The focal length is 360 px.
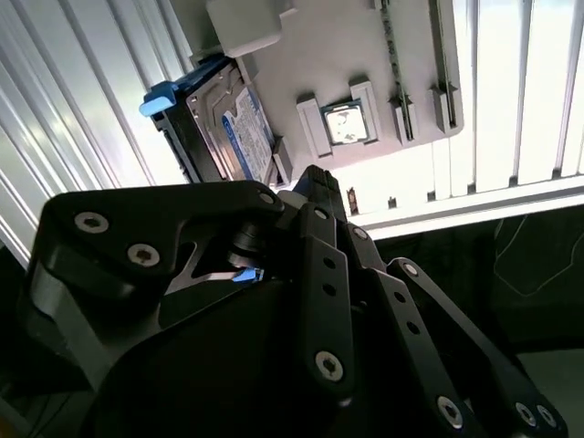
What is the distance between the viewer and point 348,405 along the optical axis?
0.203ft

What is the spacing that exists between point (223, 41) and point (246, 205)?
10.5 cm

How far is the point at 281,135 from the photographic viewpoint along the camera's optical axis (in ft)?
1.101

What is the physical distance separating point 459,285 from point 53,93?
1541 millimetres

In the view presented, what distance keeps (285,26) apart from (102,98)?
0.182 m

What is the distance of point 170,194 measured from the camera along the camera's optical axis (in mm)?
93

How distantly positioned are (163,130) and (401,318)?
151mm

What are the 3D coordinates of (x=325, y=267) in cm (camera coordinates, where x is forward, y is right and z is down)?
(9.4, 0.9, 1.3)

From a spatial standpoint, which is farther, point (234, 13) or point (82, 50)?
point (82, 50)

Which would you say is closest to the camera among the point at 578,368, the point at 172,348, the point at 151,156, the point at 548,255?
the point at 172,348

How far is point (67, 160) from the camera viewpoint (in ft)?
1.216

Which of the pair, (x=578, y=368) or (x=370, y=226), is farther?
(x=578, y=368)

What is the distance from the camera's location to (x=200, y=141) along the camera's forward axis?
0.612ft

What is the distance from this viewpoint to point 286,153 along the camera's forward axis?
340 mm

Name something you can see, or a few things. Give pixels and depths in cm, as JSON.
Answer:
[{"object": "disk", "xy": [227, 138], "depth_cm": 21.5}, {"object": "grey fixture plate", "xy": [365, 55], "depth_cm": 29.6}]

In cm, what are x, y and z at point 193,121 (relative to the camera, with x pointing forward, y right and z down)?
(18.1, -4.9, -4.8)

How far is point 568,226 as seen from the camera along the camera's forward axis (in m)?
1.338

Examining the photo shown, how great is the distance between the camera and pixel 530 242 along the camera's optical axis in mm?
1380
